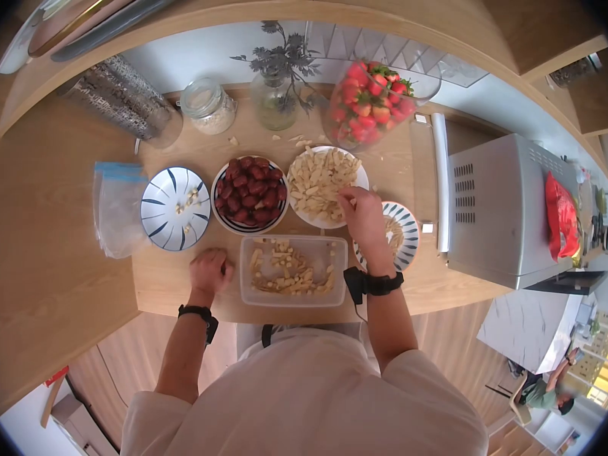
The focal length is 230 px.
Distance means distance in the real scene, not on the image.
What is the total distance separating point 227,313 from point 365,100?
567mm

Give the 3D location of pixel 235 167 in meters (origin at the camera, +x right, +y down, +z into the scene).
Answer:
(-0.146, -0.131, 0.474)

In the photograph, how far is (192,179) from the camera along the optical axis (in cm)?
50.6

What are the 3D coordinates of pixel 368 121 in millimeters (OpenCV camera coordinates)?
(114, -188, 371)

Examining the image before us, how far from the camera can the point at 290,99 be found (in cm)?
23.6

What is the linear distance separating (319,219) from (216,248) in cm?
25.3

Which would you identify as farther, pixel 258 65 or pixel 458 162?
pixel 458 162

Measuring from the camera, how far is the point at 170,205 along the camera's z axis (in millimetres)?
515

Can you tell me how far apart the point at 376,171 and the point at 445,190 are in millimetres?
210

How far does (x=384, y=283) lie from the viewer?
1.250 feet

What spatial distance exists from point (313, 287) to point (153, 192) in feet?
1.520

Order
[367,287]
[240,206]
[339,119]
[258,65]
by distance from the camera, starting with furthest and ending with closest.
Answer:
1. [240,206]
2. [339,119]
3. [367,287]
4. [258,65]

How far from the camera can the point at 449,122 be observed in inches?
20.65

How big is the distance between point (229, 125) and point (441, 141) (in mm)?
567

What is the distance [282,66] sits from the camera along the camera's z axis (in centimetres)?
29.3

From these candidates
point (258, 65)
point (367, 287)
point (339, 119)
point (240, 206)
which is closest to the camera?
point (258, 65)

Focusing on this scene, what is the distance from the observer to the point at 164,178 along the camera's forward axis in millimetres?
492

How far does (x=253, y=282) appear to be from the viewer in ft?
1.748

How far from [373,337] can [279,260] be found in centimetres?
26.8

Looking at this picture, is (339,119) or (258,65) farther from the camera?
(339,119)

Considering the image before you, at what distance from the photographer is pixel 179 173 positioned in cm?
50.9

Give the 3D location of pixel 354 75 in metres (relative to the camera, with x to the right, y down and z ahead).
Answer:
(0.082, -0.245, 0.313)
